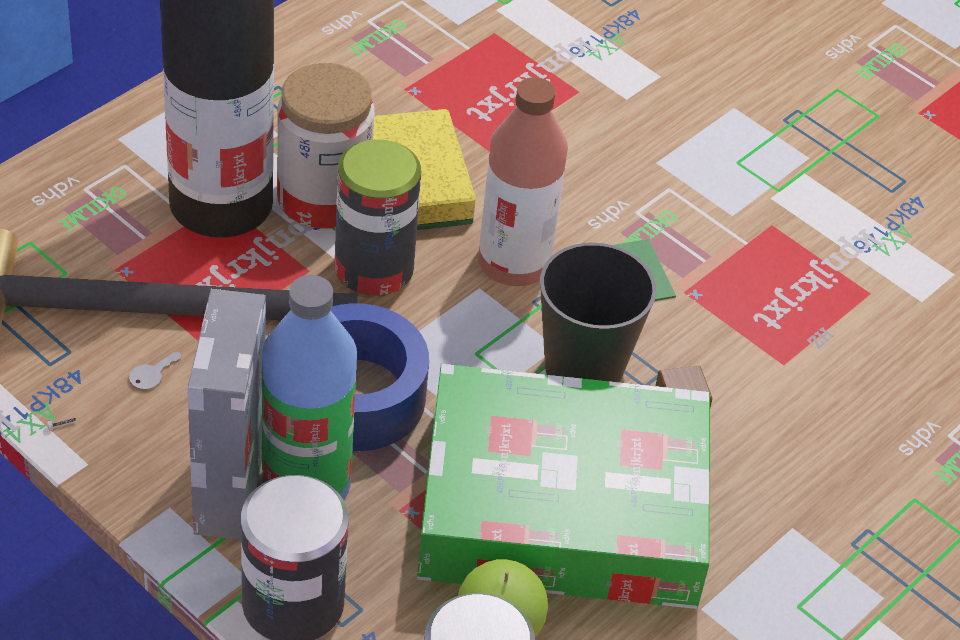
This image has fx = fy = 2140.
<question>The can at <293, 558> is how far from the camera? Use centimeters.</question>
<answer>145</answer>
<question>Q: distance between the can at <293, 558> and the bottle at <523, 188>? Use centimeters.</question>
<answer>40</answer>
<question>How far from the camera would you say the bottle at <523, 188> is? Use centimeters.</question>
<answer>169</answer>
